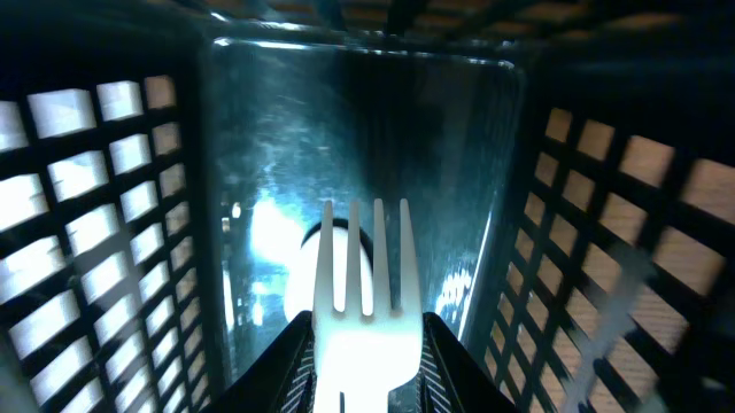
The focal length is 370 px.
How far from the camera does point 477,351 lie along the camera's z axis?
166 mm

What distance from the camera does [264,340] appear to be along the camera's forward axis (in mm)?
169

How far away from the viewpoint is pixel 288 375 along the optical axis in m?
0.073

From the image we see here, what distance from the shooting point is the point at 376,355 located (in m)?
0.088

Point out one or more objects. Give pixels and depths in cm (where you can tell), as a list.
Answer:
- black mesh basket [103,218]
- white plastic fork [366,339]: 8.7 cm

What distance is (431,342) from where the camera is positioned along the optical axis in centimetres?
8.4

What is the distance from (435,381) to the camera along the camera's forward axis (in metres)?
0.081

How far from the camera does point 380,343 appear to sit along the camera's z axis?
87 millimetres

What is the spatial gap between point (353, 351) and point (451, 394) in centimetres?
2.8

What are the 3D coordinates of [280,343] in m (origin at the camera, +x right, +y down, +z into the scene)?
(-0.018, 0.029, 0.078)

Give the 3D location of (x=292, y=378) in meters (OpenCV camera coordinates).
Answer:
(-0.015, 0.035, 0.076)

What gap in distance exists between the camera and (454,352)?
74 mm
